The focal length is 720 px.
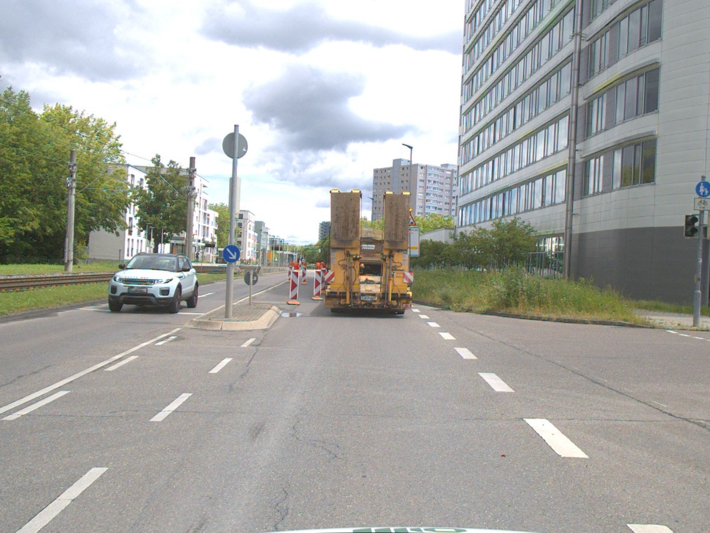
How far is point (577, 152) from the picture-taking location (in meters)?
43.2

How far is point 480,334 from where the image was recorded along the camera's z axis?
1631 centimetres

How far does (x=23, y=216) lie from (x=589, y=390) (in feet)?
225

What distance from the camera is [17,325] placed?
15.8 meters

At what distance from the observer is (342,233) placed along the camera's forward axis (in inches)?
791

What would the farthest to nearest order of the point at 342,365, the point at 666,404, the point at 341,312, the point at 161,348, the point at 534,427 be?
the point at 341,312
the point at 161,348
the point at 342,365
the point at 666,404
the point at 534,427

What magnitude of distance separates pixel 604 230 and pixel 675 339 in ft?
78.6

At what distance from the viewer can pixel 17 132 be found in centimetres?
6875

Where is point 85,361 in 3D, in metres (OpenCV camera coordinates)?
(-4.00, 1.34, 10.75)

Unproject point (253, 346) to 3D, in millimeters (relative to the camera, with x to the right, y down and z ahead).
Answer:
(-1863, 1387, 13159)

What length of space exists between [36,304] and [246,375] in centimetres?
1177

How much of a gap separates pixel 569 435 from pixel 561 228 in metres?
40.6

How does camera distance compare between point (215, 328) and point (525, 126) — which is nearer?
point (215, 328)

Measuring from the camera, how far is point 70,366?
10102 mm

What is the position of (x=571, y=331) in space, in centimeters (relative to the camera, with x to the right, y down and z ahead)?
(535, 152, 1758)

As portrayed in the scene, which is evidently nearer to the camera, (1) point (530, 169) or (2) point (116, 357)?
(2) point (116, 357)

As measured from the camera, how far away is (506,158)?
60027mm

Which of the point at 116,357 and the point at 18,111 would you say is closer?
the point at 116,357

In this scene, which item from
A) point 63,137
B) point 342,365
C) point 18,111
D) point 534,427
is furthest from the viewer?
point 63,137

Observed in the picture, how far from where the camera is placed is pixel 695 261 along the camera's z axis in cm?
3187

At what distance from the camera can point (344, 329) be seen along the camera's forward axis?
16.8 m

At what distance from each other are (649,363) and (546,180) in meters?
39.2

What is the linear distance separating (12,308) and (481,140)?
191 ft
